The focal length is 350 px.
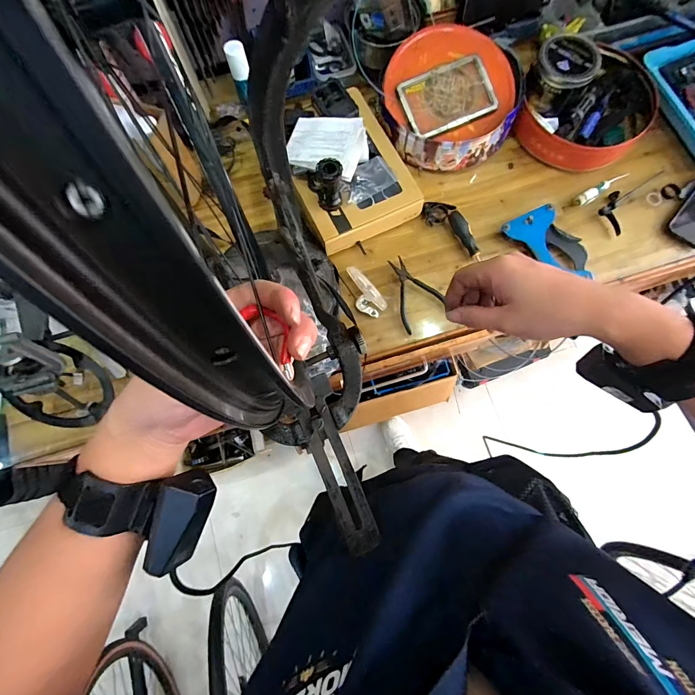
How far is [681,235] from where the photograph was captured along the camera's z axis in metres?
0.75

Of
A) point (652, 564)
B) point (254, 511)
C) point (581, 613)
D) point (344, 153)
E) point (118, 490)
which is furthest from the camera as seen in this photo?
point (254, 511)

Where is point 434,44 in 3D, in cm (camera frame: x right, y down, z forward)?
(18.3, -63.6, 73.7)

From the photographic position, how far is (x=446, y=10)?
2.499 feet

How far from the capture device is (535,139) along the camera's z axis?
2.499 ft

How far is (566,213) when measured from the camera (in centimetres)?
75.7

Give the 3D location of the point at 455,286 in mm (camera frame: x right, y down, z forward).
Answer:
(107, -61, 350)

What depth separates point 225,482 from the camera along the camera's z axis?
1.31 meters

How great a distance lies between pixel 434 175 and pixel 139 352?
0.82m

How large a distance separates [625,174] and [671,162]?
12.2cm

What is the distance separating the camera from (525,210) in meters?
0.75

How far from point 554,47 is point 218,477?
1.53 m

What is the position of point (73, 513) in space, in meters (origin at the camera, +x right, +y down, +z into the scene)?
(-0.180, 0.109, 0.231)

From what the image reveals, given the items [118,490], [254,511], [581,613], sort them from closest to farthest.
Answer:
[581,613]
[118,490]
[254,511]

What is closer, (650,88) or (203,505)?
(203,505)

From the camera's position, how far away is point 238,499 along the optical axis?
1.33 metres

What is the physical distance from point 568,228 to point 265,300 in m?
0.79

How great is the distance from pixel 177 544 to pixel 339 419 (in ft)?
0.48

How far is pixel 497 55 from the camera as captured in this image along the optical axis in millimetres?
737

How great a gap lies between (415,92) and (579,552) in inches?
32.97

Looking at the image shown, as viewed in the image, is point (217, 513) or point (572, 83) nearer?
point (572, 83)

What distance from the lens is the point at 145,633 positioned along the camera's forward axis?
4.194 ft
